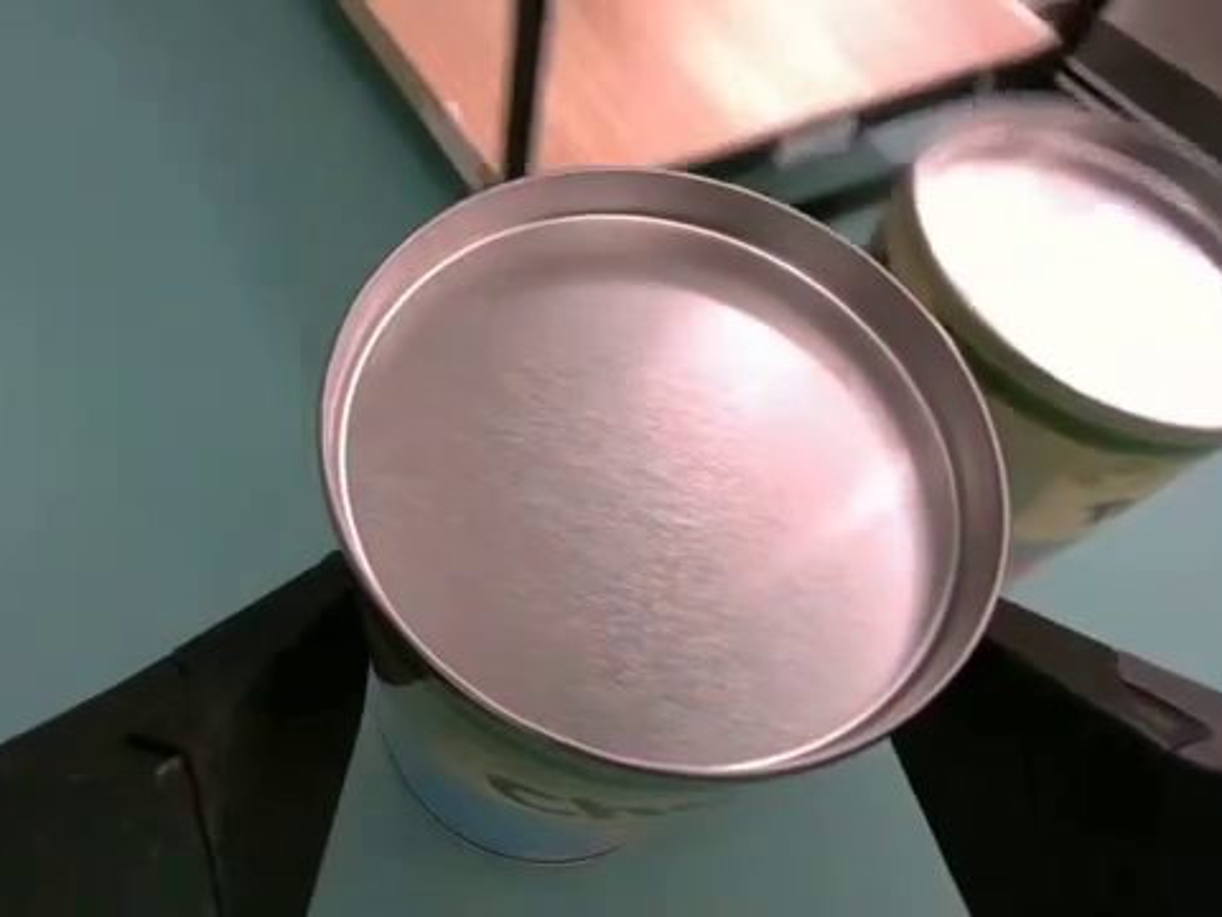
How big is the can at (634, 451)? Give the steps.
Real size ≈ 7.0 cm
Opposite edges: (524, 178), (767, 778)
Size in pixels = sqrt((767 - 524)^2 + (778 - 178)^2) = 647 px
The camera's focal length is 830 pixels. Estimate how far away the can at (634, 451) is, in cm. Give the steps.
Depth = focal length * real size / size in pixels = 830 * 7.0 / 647 = 9.0 cm
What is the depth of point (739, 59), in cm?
24.3
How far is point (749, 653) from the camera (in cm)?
8.0
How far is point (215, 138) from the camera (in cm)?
26.1
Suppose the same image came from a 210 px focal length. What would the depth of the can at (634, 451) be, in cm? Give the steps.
Depth = focal length * real size / size in pixels = 210 * 7.0 / 647 = 2.3 cm
